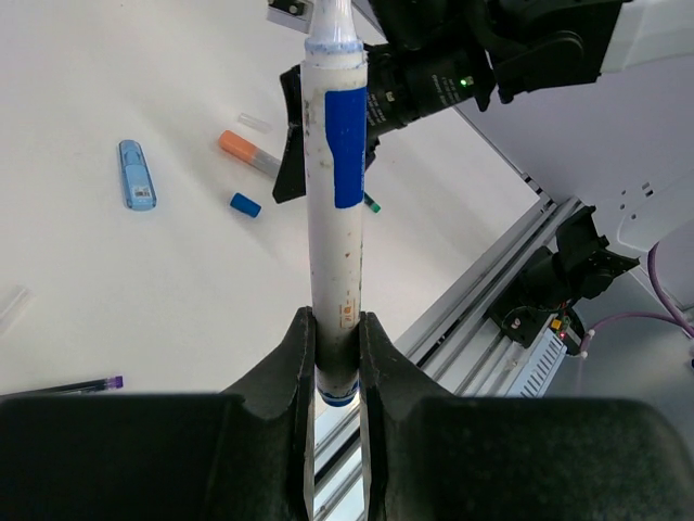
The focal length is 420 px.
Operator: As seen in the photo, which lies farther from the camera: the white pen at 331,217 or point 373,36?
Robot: Point 373,36 is deeper.
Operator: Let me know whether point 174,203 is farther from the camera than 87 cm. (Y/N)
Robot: N.
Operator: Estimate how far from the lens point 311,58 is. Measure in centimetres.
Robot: 9 cm from the camera.
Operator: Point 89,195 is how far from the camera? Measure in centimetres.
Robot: The camera is 40 cm from point 89,195.
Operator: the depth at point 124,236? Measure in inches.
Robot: Around 16 in.
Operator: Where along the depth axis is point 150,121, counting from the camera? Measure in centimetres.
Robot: 47 cm, roughly.
